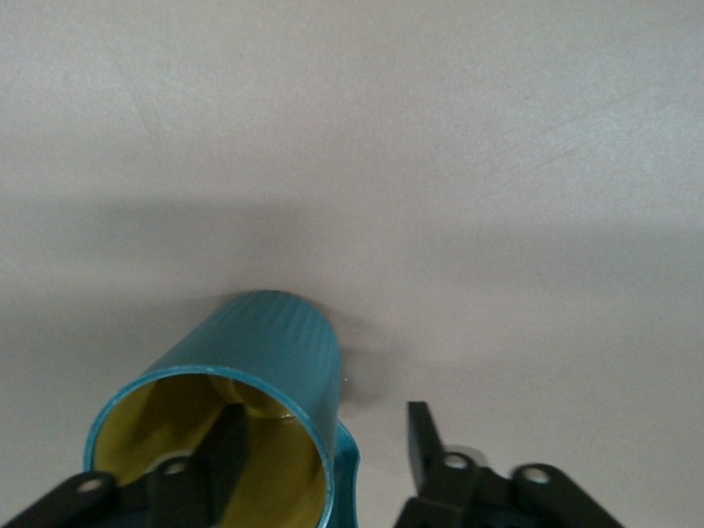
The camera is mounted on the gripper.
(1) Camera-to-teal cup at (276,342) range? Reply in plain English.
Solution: Close to 161 millimeters.
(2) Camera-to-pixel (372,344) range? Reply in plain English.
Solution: Close to 222 millimeters.
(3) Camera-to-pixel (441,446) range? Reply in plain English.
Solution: Close to 125 millimeters.
